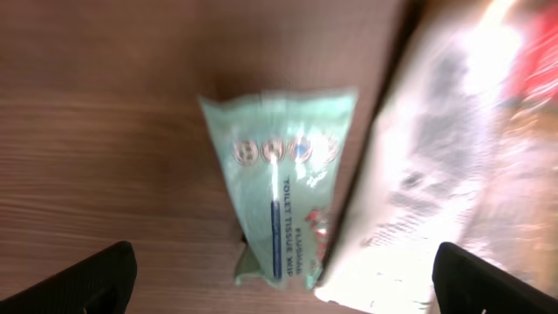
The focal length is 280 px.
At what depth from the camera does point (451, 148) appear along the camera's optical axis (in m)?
0.15

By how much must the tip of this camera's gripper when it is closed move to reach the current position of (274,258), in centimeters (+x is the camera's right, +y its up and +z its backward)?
(-0.2, -2.5, -7.0)

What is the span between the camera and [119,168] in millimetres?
190

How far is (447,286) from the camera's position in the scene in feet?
0.28

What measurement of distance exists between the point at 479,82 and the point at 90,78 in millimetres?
220

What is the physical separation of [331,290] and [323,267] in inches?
0.64

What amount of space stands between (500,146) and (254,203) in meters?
0.14

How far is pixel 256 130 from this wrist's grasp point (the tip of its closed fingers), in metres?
0.08

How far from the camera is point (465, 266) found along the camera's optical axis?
78mm

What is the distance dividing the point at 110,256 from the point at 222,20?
0.14 metres

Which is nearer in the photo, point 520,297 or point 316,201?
point 520,297

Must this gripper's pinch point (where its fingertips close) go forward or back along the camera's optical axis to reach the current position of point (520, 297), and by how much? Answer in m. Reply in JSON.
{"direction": "back", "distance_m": 0.034}

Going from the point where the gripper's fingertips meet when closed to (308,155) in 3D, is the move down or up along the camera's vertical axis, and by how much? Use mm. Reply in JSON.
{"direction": "up", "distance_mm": 35}

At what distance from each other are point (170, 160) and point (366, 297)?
16.1 centimetres

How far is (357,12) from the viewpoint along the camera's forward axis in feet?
0.55

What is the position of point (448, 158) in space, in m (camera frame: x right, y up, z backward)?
(0.091, 0.000, -0.152)

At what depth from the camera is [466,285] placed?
0.254 ft

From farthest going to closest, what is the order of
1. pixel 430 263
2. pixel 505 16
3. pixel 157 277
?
1. pixel 157 277
2. pixel 430 263
3. pixel 505 16

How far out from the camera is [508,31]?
0.433 feet

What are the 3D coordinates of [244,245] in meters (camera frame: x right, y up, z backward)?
(-0.026, -0.063, -0.205)

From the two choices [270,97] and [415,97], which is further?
[270,97]

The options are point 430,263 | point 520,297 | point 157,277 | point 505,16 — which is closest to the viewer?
point 520,297

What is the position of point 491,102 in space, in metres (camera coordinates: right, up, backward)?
(0.107, 0.028, -0.142)

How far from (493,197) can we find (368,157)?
0.242ft

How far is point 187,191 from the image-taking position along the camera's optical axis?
0.637 ft

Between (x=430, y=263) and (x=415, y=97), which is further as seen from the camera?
(x=430, y=263)

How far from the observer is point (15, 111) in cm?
18.0
